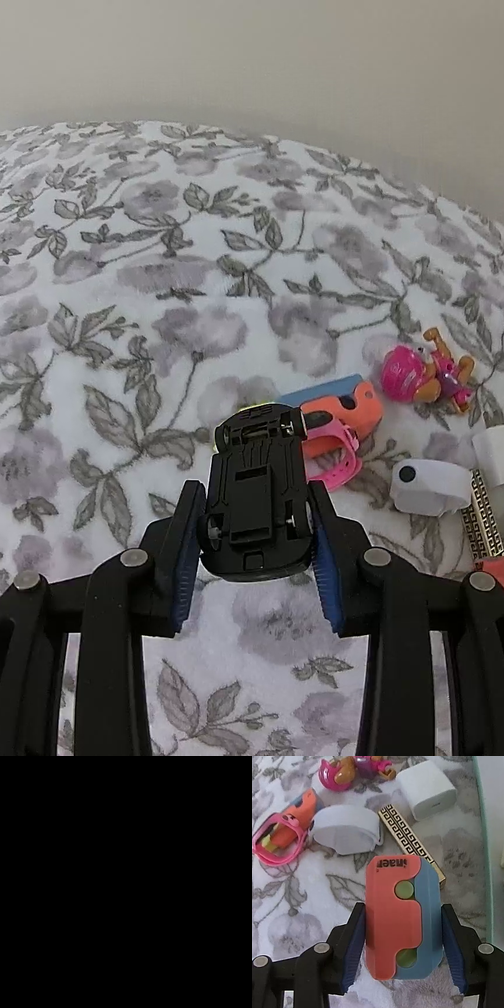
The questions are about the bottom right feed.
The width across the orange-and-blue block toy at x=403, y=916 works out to 0.04 metres.
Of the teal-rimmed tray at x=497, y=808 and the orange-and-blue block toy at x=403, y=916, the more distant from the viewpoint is the teal-rimmed tray.
